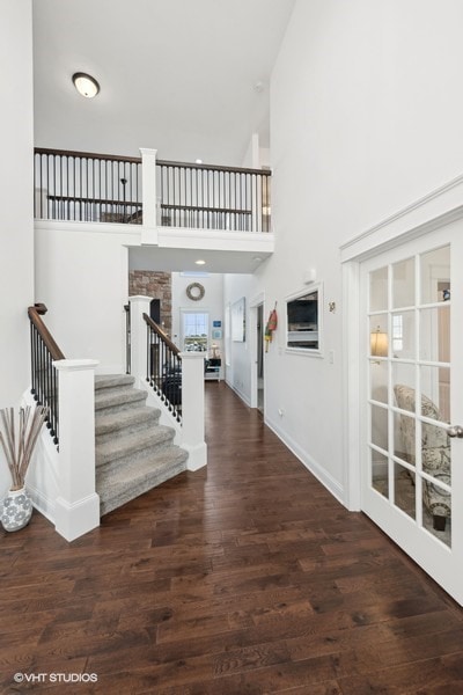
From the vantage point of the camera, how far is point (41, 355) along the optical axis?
8.61ft

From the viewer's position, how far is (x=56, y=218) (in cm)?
460

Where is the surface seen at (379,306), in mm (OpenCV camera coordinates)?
(1091, -304, 2232)

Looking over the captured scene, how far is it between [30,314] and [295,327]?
2768mm

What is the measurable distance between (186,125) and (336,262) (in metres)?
5.13

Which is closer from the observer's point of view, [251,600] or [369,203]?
[251,600]

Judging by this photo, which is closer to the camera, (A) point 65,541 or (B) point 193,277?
(A) point 65,541

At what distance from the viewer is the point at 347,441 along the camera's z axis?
2473 mm

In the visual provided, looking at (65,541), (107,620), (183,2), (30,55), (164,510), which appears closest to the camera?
(107,620)

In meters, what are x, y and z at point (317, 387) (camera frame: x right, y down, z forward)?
(0.87, 0.40, 3.03)

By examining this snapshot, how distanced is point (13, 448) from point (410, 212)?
314 centimetres

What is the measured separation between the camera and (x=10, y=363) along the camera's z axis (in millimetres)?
2590

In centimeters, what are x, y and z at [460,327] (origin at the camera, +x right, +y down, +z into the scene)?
(117, -10, 154)

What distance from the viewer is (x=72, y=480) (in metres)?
2.10

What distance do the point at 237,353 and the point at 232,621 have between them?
641 centimetres

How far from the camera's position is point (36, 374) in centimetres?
276

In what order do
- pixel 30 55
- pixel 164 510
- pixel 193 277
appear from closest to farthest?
pixel 164 510, pixel 30 55, pixel 193 277

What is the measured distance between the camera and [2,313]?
2.54 m

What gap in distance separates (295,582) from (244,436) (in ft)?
8.69

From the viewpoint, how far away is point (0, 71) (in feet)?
8.53

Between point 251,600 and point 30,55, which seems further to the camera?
point 30,55

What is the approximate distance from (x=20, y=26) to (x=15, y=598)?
15.0ft

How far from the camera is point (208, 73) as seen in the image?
471 centimetres
